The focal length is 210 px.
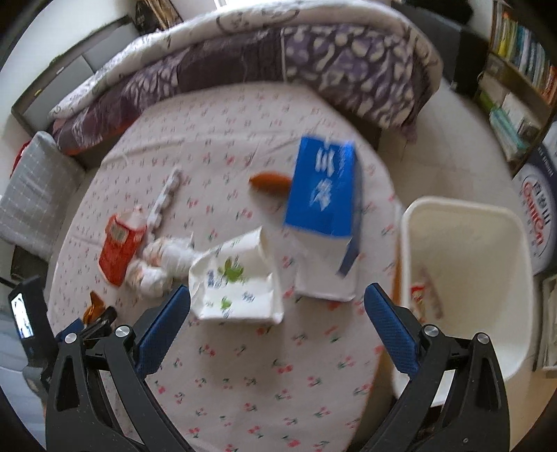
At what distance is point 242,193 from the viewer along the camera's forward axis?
0.810ft

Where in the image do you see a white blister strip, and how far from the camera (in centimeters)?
(167, 195), 26.1 centimeters

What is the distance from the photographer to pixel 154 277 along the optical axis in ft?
0.627

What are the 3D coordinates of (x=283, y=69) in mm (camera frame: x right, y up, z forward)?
(9, 315, 342)

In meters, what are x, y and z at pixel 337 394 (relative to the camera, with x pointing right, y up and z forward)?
(0.051, -0.145, 0.140)

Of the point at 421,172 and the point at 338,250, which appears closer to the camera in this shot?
the point at 338,250

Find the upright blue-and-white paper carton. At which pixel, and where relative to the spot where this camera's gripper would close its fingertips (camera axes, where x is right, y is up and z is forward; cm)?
(324, 195), offset (3.7, 6.4, 4.8)

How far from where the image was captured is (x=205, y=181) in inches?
10.50

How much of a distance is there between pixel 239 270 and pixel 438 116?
90.3cm

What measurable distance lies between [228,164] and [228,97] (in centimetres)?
18.5

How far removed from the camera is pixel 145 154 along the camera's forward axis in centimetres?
32.7

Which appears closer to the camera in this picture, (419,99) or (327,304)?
(327,304)

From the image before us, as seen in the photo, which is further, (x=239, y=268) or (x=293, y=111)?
(x=293, y=111)

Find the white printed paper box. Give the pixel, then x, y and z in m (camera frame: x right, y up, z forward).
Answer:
[240,282], at (-0.032, -0.046, 0.175)

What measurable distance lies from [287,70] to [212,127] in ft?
0.646

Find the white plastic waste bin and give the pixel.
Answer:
(515, 296)

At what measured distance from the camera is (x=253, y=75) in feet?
1.180

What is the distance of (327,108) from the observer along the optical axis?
0.301 meters

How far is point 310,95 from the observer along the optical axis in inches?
12.73

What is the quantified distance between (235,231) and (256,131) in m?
0.154

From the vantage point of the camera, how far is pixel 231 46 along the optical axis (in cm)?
33.0
